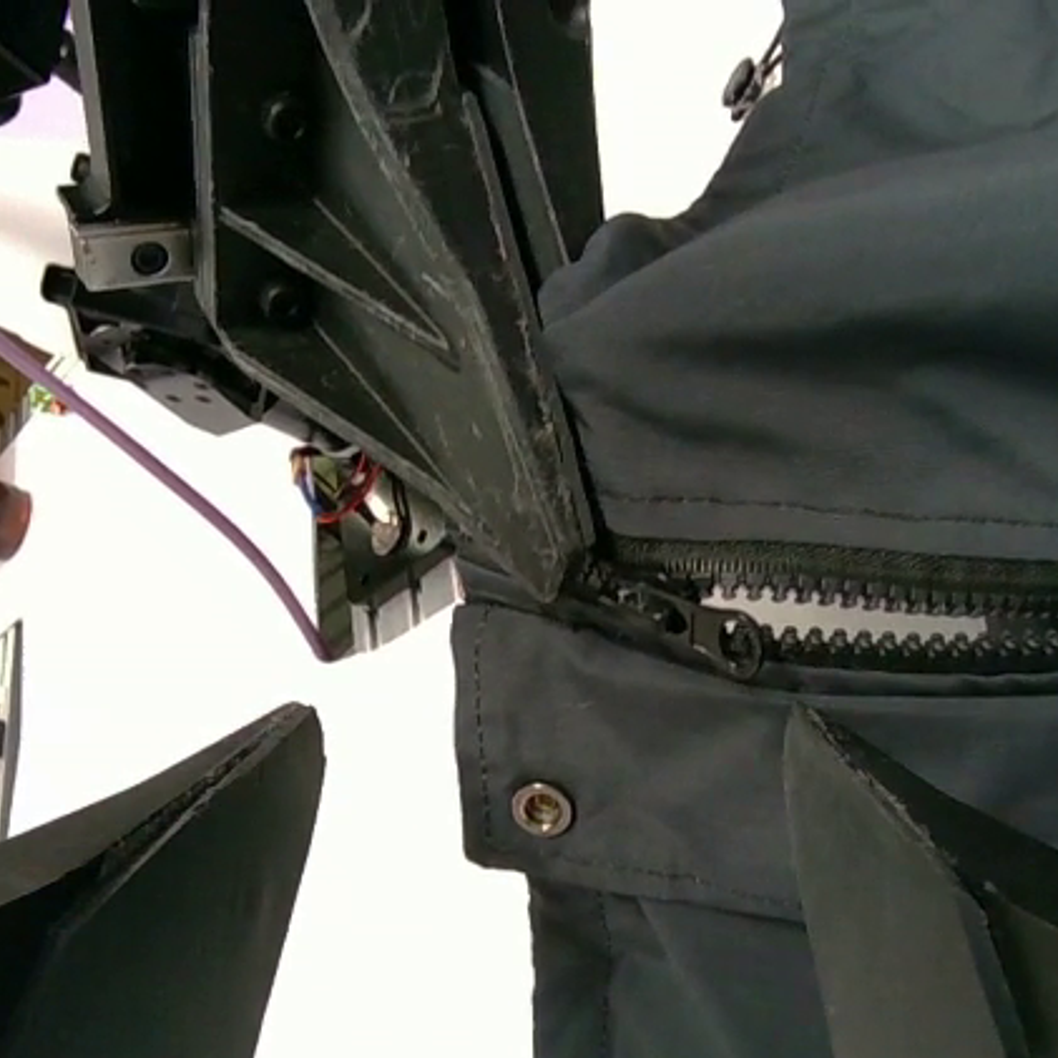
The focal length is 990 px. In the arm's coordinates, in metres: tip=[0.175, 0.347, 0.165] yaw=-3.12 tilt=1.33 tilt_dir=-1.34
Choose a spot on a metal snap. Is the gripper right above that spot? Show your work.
Metal snap: at (539, 807)
Going straight down, the gripper lands at: (627, 749)
Error right in the picture ≈ -0.019 m
Error up in the picture ≈ -0.007 m
Picture right, in the arm's axes = (cos(yaw), sin(yaw)) = (cos(-3.12), sin(-3.12)) = (-1.000, -0.022)
Picture up, in the arm's axes = (-sin(yaw), cos(yaw)) = (0.022, -1.000)
Move = error right × picture right + error up × picture up = -0.019 × (-1.000, -0.022) + (-0.007) × (0.022, -1.000) = (0.019, 0.007) m
New position = tip + move = (0.175, 0.347) + (0.019, 0.007) = (0.194, 0.354) m
Length of the move = √(0.019² + 0.007²) = 0.02025 m
Lined up (within 0.02 m)? 0.02025 ≥ 0.02, so no
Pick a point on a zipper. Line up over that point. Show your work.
Zipper: at (1046, 619)
Going straight down, the gripper lands at: (627, 749)
Error right in the picture ≈ 0.061 m
Error up in the picture ≈ 0.016 m
Picture right, in the arm's axes = (cos(yaw), sin(yaw)) = (cos(-3.12), sin(-3.12)) = (-1.000, -0.022)
Picture up, in the arm's axes = (-sin(yaw), cos(yaw)) = (0.022, -1.000)
Move = error right × picture right + error up × picture up = 0.061 × (-1.000, -0.022) + 0.016 × (0.022, -1.000) = (-0.061, -0.017) m
New position = tip + move = (0.175, 0.347) + (-0.061, -0.017) = (0.114, 0.330) m
Length of the move = √((-0.061)² + (-0.017)²) = 0.063 m
Lined up to begin with (within 0.02 m)? 0.063 ≥ 0.02, so no
